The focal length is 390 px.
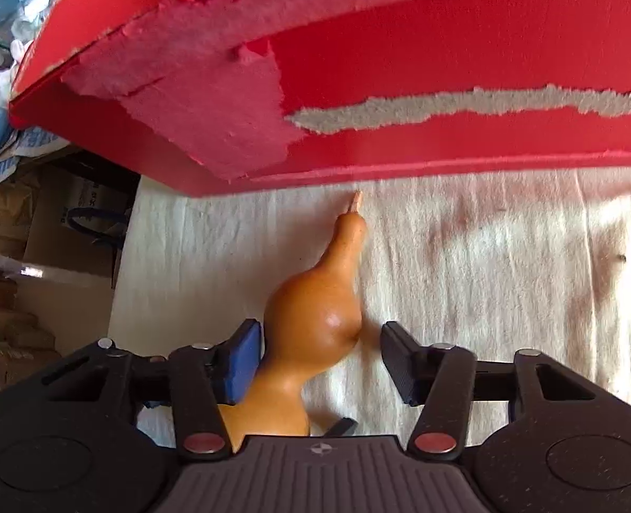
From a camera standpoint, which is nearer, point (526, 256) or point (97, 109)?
point (97, 109)

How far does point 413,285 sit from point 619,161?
0.10m

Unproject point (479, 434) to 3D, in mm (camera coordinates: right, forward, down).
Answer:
(65, 137, 72)

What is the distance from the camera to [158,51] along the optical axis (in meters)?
0.09

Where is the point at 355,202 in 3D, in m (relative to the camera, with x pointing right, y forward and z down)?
(0.018, 0.175, -0.024)

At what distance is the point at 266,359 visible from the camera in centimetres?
13.1

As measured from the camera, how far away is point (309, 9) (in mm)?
72

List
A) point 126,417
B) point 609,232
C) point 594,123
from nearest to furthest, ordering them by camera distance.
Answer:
point 126,417
point 594,123
point 609,232

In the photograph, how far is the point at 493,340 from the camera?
0.14 meters

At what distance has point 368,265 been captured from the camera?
0.17 metres

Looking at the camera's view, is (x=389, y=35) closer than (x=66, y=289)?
Yes

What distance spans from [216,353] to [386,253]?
3.77 inches

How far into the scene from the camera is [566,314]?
0.432 ft

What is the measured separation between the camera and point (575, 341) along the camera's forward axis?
128mm

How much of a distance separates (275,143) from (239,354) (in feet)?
0.27

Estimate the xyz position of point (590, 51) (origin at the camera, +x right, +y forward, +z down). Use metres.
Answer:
(0.067, 0.069, -0.049)

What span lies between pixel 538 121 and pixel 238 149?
0.369ft

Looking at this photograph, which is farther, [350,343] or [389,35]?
[350,343]

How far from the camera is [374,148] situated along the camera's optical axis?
143 millimetres

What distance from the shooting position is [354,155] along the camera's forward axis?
0.499ft

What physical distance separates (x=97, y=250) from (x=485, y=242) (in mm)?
1304

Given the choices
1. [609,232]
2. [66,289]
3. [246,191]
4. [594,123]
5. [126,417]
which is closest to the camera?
[126,417]

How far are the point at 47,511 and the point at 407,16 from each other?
11.0 centimetres
